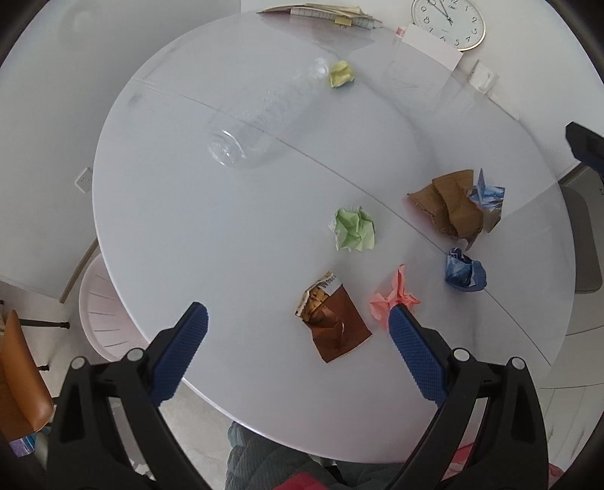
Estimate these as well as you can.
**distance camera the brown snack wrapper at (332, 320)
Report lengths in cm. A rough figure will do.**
approx. 16 cm

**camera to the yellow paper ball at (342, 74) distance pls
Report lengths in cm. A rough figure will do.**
approx. 27 cm

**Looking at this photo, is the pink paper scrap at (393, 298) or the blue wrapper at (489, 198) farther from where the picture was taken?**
the blue wrapper

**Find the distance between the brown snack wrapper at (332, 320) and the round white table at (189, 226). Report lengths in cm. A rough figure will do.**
approx. 14 cm

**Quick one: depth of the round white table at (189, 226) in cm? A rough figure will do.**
approx. 19 cm

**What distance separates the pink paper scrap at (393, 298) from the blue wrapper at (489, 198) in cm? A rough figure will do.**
approx. 20 cm

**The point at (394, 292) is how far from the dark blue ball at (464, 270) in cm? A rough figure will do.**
approx. 10 cm

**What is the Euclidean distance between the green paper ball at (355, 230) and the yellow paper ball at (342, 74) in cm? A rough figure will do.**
approx. 26 cm

